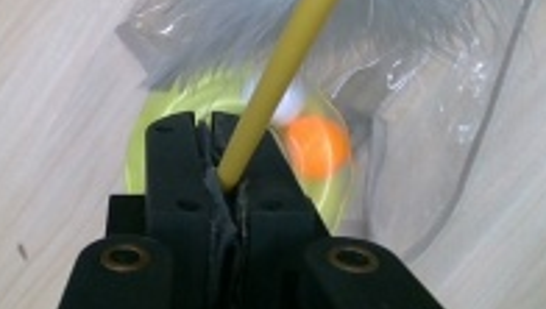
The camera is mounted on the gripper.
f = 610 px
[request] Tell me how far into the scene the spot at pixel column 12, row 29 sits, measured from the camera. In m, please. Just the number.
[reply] 0.485
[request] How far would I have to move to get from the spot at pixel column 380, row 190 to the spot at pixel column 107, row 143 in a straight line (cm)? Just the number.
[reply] 21.8
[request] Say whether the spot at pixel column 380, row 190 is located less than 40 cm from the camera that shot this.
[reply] no
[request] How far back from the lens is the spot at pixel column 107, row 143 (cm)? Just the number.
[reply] 48.8
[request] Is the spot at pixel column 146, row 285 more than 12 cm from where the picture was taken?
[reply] no
